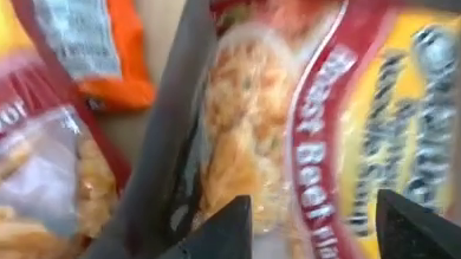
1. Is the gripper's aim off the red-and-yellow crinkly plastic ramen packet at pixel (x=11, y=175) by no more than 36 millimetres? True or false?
False
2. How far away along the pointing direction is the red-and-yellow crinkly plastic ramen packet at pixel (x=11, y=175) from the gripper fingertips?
It's 0.7 centimetres.
